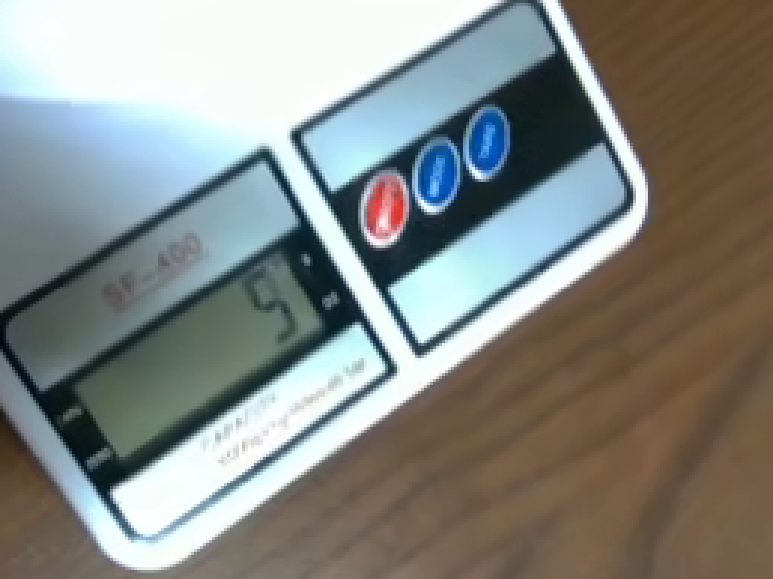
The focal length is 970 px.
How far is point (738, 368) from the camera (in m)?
0.250
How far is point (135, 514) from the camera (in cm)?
19.7
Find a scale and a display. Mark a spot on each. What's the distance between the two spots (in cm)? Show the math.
Scale: at (237, 177), depth ≈ 19.9 cm
Display: at (249, 326), depth ≈ 20.3 cm
Difference across the image ≈ 3.0 cm
Depth difference = 20.3 - 19.9 = 0.4 cm
Straight-line distance = sqrt(difference across the image^2 + depth difference^2) = sqrt(3.0^2 + 0.4^2) = 3.0 cm
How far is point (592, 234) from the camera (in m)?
0.224
